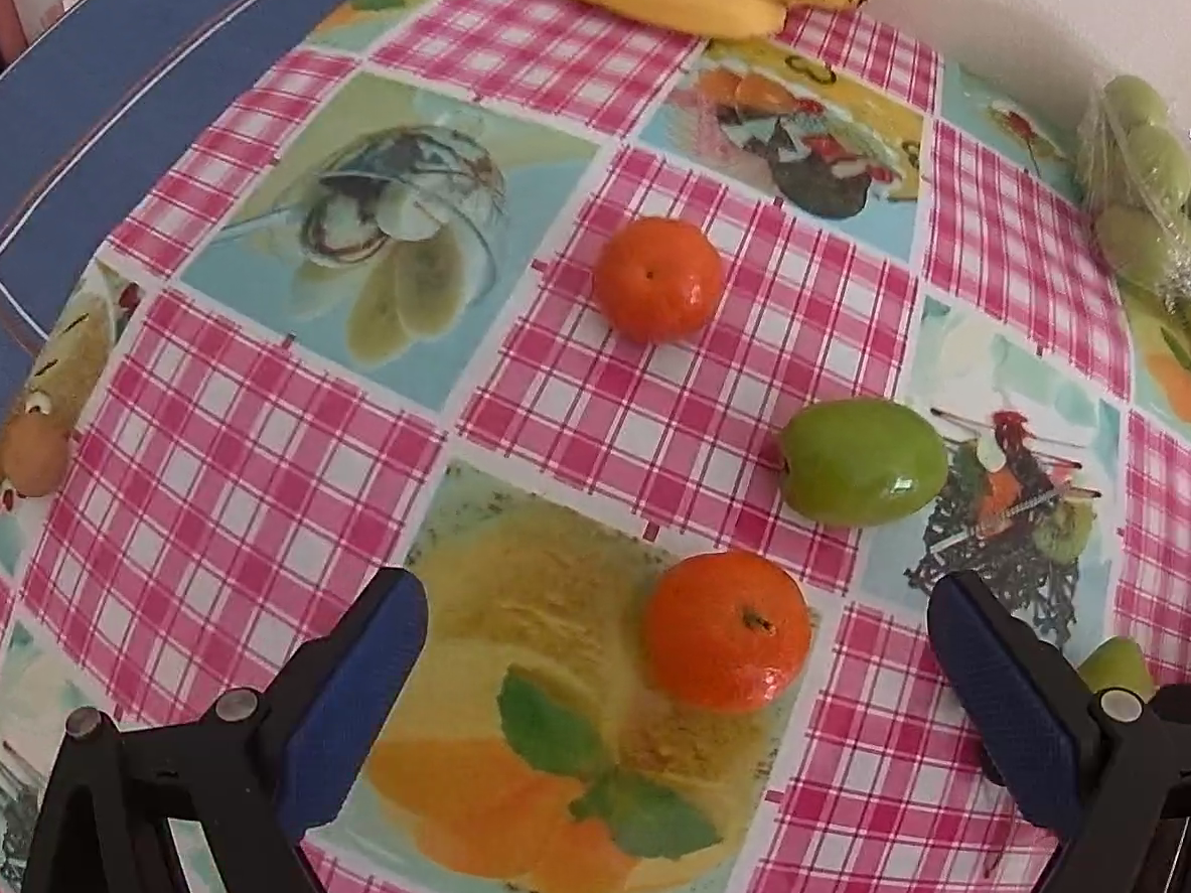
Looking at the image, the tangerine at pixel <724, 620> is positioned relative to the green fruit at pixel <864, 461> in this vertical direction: down.
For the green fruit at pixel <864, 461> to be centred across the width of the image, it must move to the left.
